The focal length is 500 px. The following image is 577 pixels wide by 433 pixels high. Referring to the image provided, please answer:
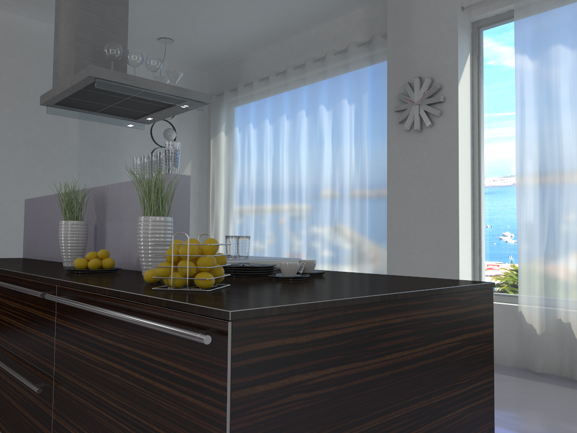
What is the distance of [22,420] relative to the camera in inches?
83.3

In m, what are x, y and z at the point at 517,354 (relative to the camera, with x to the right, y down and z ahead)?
(1.85, 1.11, 4.04)

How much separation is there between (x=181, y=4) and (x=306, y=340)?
4.95 meters

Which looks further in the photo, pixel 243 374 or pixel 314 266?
pixel 314 266

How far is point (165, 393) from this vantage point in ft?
4.16

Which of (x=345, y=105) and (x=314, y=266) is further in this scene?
(x=345, y=105)

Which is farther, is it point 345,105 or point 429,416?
point 345,105

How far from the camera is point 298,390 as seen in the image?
48.1 inches

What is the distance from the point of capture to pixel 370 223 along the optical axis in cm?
508

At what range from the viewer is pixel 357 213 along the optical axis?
204 inches

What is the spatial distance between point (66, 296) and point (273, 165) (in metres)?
4.52

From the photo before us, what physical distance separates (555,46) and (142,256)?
355 cm

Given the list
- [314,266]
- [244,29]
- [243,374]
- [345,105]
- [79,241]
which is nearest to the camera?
[243,374]

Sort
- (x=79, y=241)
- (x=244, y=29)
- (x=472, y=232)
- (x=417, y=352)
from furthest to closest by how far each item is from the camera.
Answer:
(x=244, y=29), (x=472, y=232), (x=79, y=241), (x=417, y=352)

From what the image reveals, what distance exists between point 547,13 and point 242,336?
13.1 ft

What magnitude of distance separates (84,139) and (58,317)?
485 centimetres

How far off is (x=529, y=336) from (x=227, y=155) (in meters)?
4.42

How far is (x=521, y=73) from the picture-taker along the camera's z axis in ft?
13.3

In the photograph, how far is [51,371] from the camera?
1.88 m

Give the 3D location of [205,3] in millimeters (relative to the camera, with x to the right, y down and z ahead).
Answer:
(-872, -2253, 5278)

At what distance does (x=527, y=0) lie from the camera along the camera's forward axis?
401 centimetres

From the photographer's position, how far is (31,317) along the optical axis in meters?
2.08

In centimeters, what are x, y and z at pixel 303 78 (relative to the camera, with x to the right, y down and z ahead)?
(18, -164, 594)
